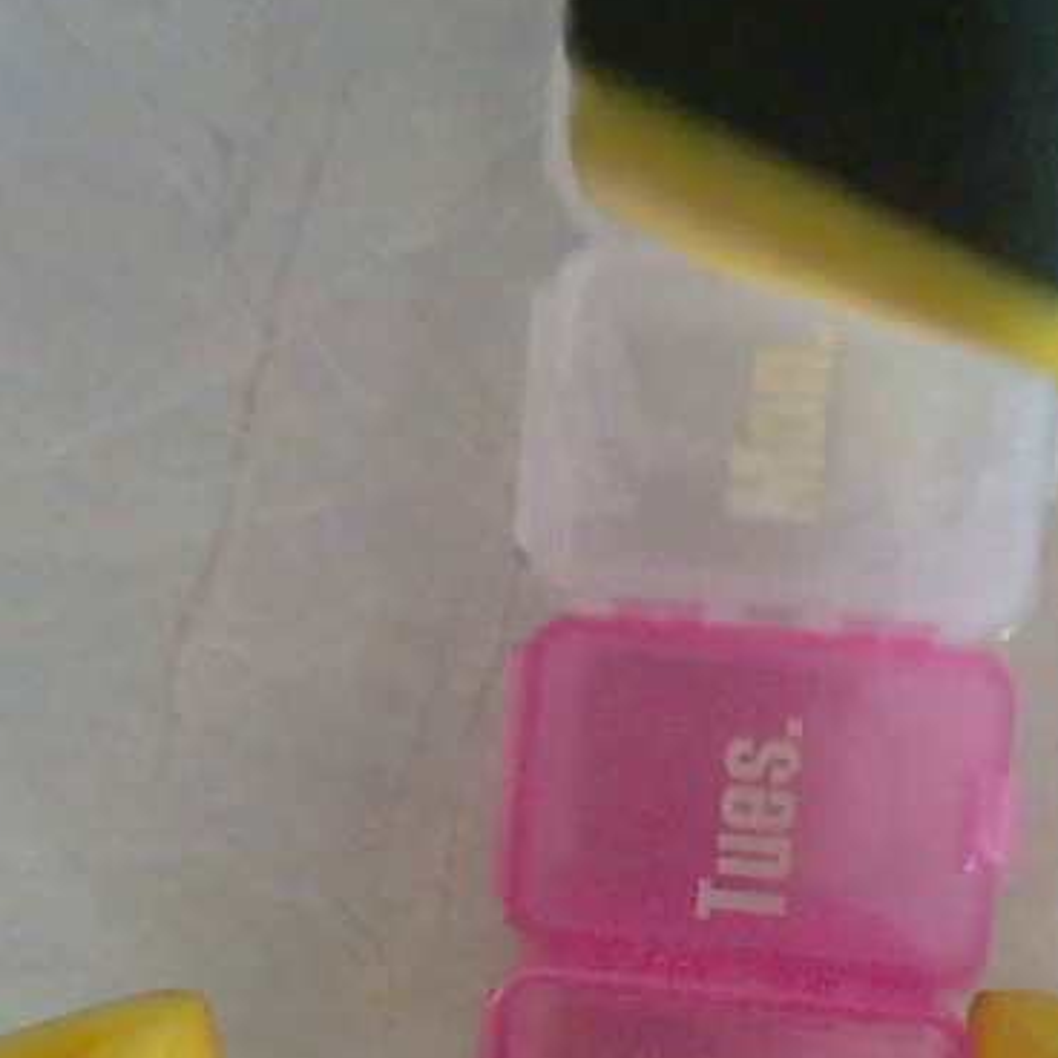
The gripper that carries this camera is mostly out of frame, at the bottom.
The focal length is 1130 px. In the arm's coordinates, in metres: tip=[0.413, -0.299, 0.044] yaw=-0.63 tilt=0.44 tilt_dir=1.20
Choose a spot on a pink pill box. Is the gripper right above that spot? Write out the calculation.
Pink pill box: at (751, 826)
Spot straight below the gripper: (589, 1050)
Error right in the picture: about 0.013 m
Error up in the picture: about 0.019 m
Picture right, in the arm's axes = (cos(yaw), sin(yaw)) = (cos(-0.63), sin(-0.63)) = (0.808, -0.589)
Picture up, in the arm's axes = (-sin(yaw), cos(yaw)) = (0.589, 0.808)
Move = error right * picture right + error up * picture up = 0.013 * (0.808, -0.589) + 0.019 * (0.589, 0.808) = (0.022, 0.008) m
Target = tip + move = (0.413, -0.299) + (0.022, 0.008) = (0.435, -0.291) m
Distance to move = sqrt(0.022^2 + 0.008^2) = 0.023 m
Lined up (within 0.02 m)? 0.023 >= 0.02, so no
